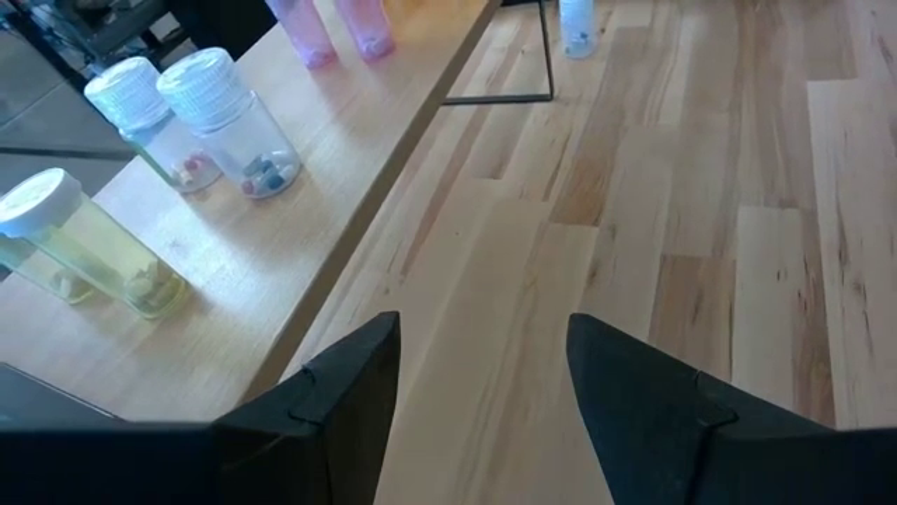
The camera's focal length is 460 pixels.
If the image were wrongly displayed as its mirror image, which way would one look from the white cap @ 42,202 to find the pink bottle @ 372,23, left or right?
Left
If I want to set a napkin beside the white cap @ 42,202 on the side facing the pink bottle @ 372,23, which side of the white cap @ 42,202 is that in the image, left or right?
Right
If pixels are streamed from the bottom row upward, does the pink bottle @ 372,23 arrive before the white cap @ 42,202?
No
Judging sizes from this photo as if everything were the same distance away, would you overestimate or underestimate the size of the pink bottle @ 372,23 relative to the white cap @ 42,202?
Underestimate
Suppose a person claims the pink bottle @ 372,23 is farther from the lens than the white cap @ 42,202. Is that person wrong or right?
Right
